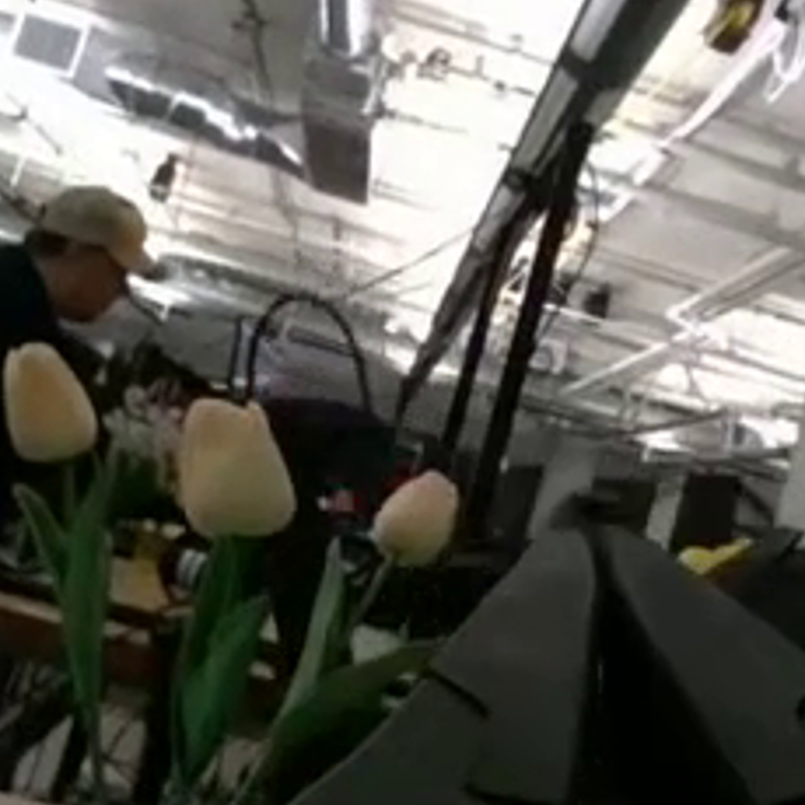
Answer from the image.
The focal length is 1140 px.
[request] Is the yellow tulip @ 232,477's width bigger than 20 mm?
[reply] Yes.
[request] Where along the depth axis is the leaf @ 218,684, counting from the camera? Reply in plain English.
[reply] In this image, the depth of the leaf @ 218,684 is roughly 387 mm.
